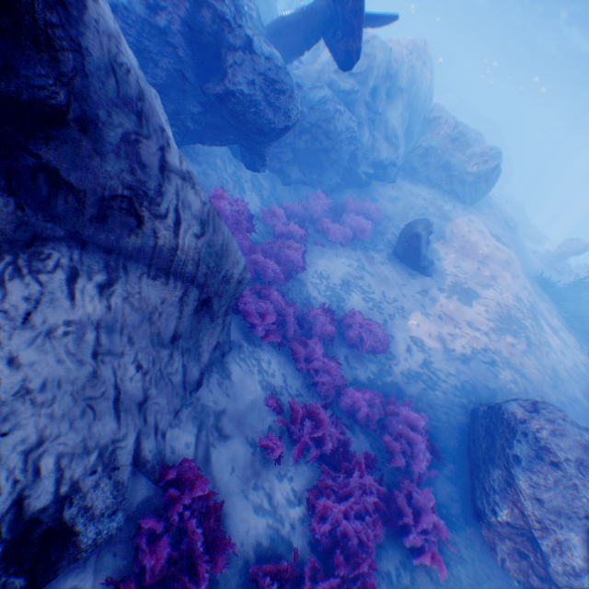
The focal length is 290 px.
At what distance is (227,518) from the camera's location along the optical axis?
12.5 feet

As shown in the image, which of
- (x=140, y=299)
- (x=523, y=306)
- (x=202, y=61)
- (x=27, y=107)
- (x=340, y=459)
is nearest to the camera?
(x=27, y=107)

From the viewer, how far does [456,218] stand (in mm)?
13930

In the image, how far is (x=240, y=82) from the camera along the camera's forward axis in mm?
6770

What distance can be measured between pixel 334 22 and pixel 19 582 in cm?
1183

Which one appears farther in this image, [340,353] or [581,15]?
[581,15]

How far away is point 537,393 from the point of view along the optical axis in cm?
865

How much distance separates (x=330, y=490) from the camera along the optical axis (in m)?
4.78

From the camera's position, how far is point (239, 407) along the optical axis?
507cm

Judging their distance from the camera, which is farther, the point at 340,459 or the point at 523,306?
the point at 523,306

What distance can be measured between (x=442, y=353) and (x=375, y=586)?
6531mm

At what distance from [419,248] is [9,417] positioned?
11.0 metres

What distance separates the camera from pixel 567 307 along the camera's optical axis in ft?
49.5

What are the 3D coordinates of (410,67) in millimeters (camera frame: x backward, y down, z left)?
(-14695, -11320, -5809)

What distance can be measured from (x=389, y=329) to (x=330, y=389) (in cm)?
356

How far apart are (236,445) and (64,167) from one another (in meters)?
4.14

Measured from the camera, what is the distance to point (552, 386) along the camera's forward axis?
29.7 feet

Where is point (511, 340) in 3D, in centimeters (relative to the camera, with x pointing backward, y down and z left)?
(-984, 155, -724)

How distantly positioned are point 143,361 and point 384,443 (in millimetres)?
5394

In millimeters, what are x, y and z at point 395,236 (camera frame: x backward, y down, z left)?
(-12883, -2556, -4408)

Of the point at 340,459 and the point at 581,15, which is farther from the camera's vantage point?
the point at 581,15

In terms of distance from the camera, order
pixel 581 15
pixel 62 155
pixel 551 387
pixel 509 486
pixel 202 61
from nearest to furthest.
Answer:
pixel 62 155 < pixel 509 486 < pixel 202 61 < pixel 551 387 < pixel 581 15

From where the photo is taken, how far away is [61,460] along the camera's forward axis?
247 centimetres
